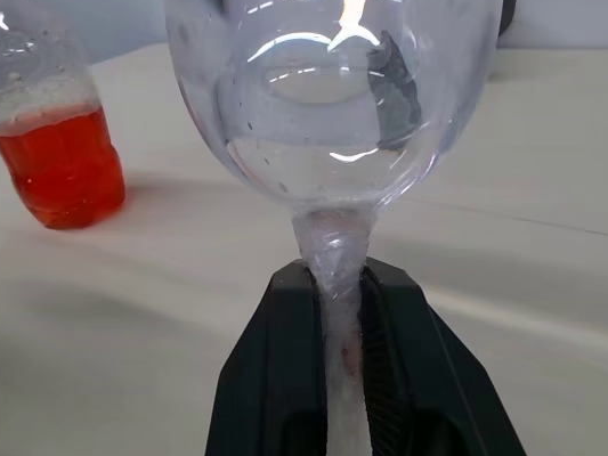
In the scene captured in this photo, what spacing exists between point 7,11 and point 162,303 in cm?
17.5

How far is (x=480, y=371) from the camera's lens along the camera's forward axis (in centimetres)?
6.6

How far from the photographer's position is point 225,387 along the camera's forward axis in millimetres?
63

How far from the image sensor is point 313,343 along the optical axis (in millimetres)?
66

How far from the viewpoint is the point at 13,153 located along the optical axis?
0.256 metres

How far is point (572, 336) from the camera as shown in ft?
0.601

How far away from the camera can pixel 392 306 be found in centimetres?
7.4

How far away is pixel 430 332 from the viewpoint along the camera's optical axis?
6.9 cm

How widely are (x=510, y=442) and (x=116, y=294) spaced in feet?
0.699

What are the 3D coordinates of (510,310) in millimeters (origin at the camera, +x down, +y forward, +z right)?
(36, 197, 89)

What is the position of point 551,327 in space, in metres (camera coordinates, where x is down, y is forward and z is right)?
(0.041, 0.188, 0.102)

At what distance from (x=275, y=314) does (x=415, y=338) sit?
0.071 feet

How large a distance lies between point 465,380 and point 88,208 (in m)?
0.278

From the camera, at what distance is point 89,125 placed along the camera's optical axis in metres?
0.271

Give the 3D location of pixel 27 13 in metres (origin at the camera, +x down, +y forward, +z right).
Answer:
(-0.117, 0.237, -0.150)

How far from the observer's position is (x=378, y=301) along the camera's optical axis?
0.076m
